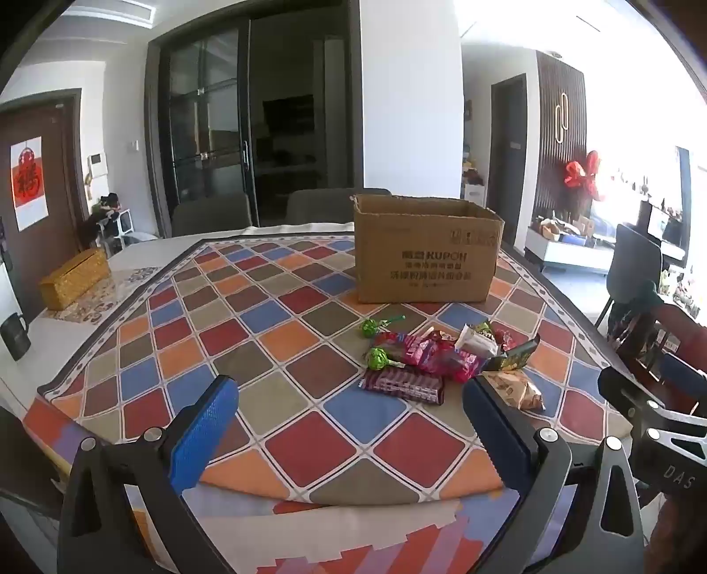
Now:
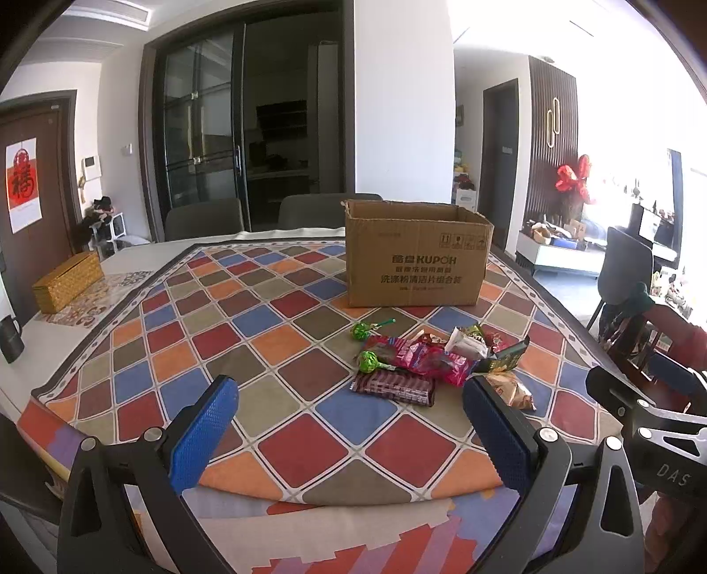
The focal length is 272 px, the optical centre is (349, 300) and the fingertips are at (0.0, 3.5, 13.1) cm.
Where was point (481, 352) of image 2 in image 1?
[491, 350]
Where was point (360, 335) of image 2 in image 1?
[369, 331]
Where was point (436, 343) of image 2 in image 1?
[446, 340]
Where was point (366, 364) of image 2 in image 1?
[375, 361]
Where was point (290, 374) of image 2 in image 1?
[298, 371]
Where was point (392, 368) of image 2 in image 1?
[401, 365]
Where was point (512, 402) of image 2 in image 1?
[522, 401]
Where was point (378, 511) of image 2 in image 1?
[385, 511]
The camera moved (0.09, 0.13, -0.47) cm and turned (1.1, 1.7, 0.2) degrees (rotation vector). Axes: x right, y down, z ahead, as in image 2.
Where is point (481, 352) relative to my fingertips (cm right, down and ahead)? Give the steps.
In image 1: (491, 350)
Lens distortion: too large to triangulate
Depth by eye: about 30.9 cm
Right of the camera: about 16.6 cm
Down from the camera: about 6.5 cm
From the fingertips = (right, down, depth) - fingertips = (16.6, 6.5, 30.9) - (0.0, 3.5, 13.1) = (16.6, 3.0, 17.8) cm
Between the fingers? no
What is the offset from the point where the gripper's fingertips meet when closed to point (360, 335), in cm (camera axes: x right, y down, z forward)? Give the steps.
In image 1: (369, 331)
Lens distortion: small
With the camera's turn undone = (369, 331) rotated by (-1.1, -1.7, -0.2) degrees = (361, 336)
Shift in x = 361 - 360 = 1 px, too small to triangulate
Depth by eye: about 36.9 cm
Right of the camera = (x - centre x) * depth / focal length = (360 - 349) * 36.9 / 272 = 1.5 cm
Down from the camera = (y - centre y) * depth / focal length = (335 - 300) * 36.9 / 272 = 4.7 cm
From the fingertips = (right, down, depth) - fingertips = (1.5, 4.7, 36.9) - (0.0, 3.5, 13.1) = (1.5, 1.2, 23.8) cm
Between the fingers? no
